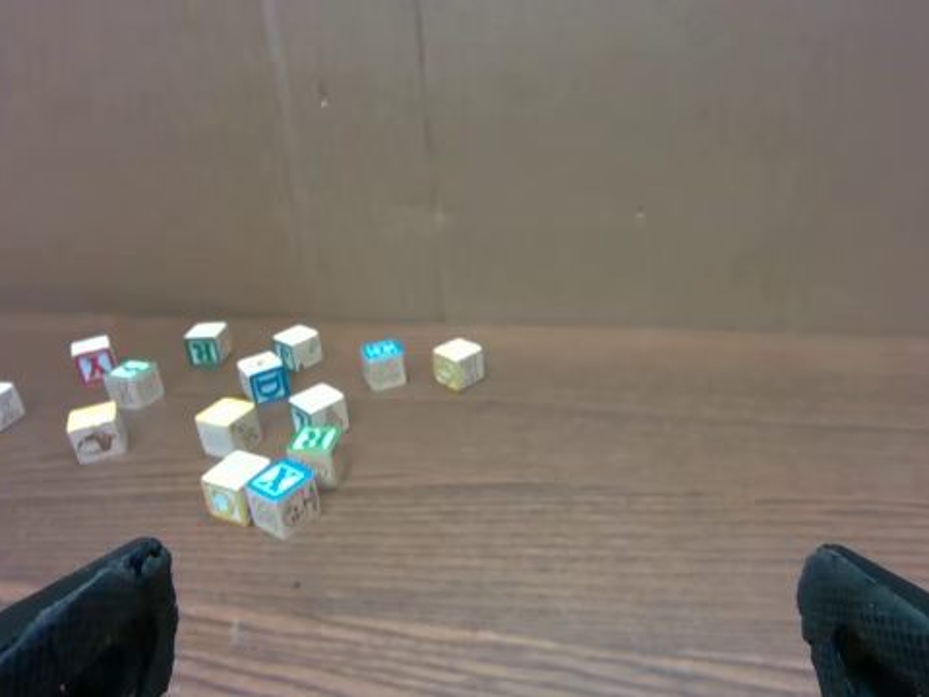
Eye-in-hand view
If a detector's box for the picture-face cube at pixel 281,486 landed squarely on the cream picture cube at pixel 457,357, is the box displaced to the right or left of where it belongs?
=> right
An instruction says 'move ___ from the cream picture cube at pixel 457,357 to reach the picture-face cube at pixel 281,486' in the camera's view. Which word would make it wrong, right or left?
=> right
